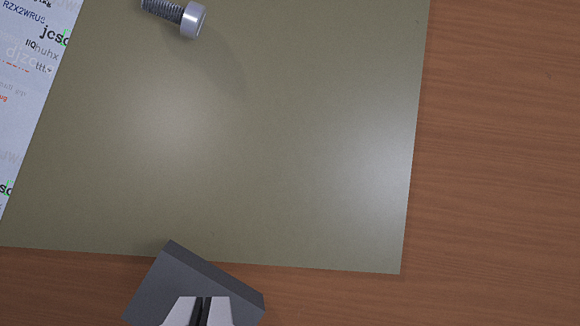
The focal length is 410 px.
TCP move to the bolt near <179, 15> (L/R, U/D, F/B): Left: 14mm, then up: 118mm, then forward: 43mm
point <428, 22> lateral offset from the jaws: Right: 100mm
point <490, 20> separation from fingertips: 184mm
